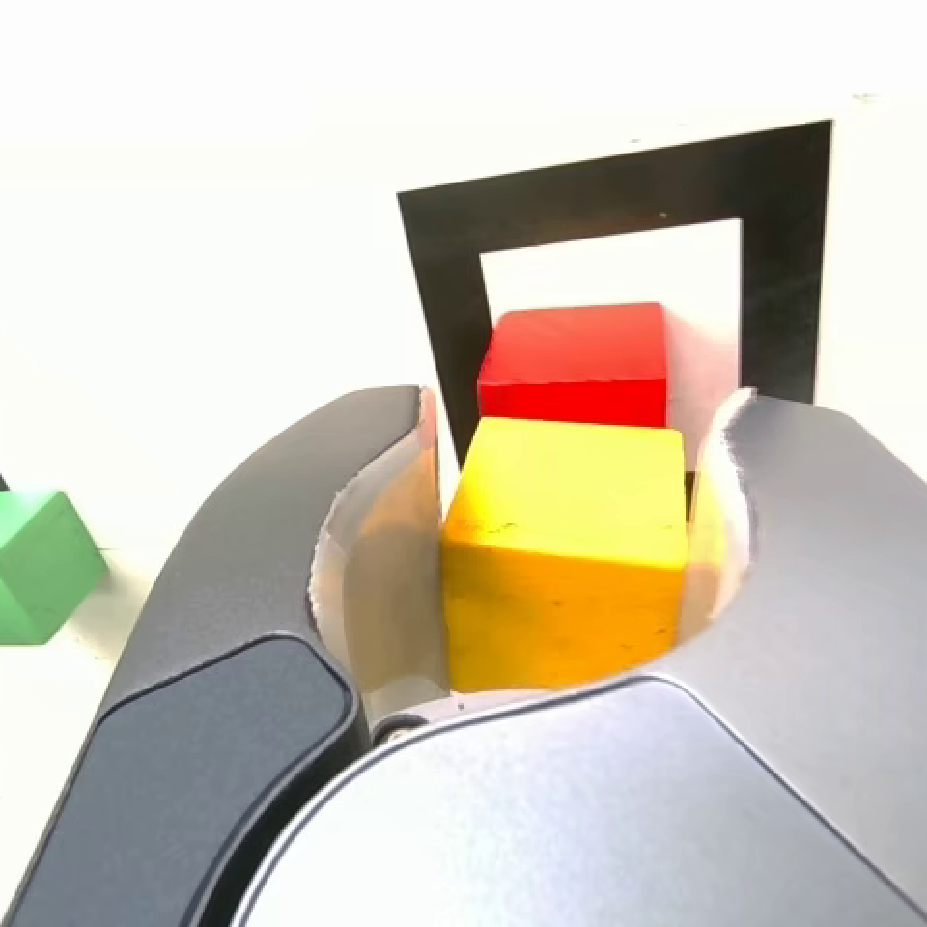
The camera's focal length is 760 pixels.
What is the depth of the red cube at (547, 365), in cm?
16.4
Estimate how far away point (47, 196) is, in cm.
20.5
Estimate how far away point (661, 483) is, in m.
0.129
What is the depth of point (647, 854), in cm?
5.1
